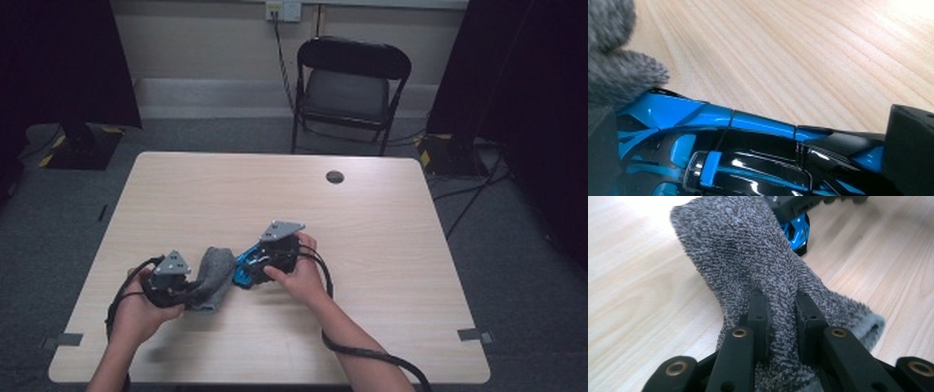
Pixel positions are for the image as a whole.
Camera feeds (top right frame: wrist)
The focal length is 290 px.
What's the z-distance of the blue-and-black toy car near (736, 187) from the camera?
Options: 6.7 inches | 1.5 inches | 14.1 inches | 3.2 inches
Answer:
3.2 inches
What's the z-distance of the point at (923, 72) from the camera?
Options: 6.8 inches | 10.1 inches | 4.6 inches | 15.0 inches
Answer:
6.8 inches
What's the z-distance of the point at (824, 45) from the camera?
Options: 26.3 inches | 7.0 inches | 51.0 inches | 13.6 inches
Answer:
7.0 inches
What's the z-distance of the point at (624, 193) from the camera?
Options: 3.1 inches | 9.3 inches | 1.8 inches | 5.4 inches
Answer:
3.1 inches
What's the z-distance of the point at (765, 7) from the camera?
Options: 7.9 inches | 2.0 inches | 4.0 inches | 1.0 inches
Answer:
7.9 inches
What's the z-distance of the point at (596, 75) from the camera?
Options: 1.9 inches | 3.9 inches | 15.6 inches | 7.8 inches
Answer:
3.9 inches
